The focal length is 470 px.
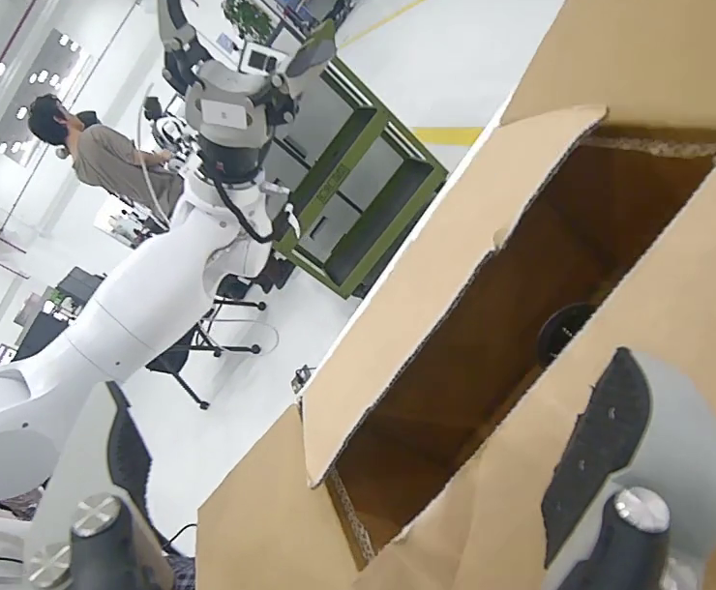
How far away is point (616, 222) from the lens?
27.7 cm

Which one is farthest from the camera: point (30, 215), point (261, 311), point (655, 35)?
point (30, 215)

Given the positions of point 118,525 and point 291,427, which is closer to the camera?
point 118,525

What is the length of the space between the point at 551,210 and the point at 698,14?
0.469 ft

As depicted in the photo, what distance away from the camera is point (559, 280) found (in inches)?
13.56

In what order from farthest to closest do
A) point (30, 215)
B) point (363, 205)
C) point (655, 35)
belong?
point (30, 215)
point (363, 205)
point (655, 35)

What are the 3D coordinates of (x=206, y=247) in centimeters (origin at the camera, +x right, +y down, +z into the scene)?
(-15.4, -4.7, 47.9)

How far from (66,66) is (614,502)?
6.987 m

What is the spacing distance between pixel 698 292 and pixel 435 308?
127 mm

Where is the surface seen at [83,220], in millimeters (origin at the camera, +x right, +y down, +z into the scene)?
(-3072, -830, 5314)

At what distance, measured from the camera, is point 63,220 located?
17.317 ft

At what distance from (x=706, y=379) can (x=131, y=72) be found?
6.588m

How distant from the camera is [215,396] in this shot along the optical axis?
106.64 inches

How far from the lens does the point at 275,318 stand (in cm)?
268.6

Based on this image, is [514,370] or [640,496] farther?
[514,370]

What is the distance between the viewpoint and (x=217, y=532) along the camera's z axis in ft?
1.024

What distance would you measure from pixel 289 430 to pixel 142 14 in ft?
21.401

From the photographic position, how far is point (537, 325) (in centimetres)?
35.1

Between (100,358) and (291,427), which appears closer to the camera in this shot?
(291,427)

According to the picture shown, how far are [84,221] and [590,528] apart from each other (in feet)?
20.192

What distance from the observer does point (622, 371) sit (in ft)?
0.295

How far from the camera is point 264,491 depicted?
298 millimetres

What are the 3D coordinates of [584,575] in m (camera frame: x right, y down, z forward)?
(0.033, 0.041, 0.061)
